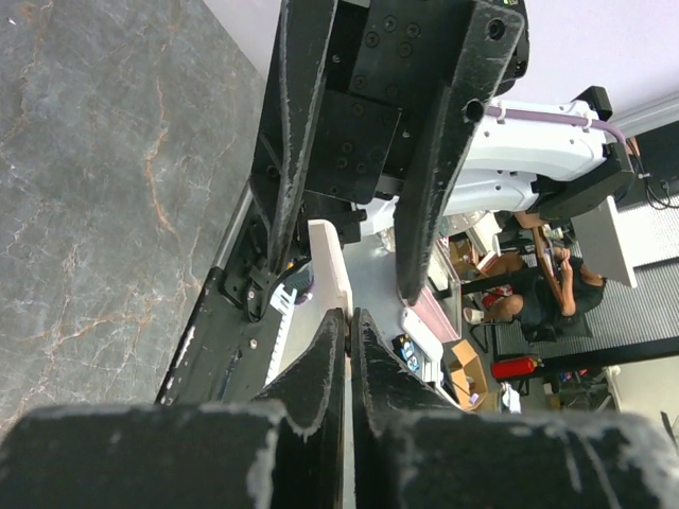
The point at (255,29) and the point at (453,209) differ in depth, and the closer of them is the point at (453,209).
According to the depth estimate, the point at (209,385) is 45.0 cm from the camera.
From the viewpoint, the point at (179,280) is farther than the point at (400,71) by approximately 26.3 cm.
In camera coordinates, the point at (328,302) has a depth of 14.5 cm.
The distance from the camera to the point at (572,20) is 61.5 cm.
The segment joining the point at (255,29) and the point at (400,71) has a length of 55.4 cm.
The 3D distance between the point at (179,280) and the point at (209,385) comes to 10.7 cm.
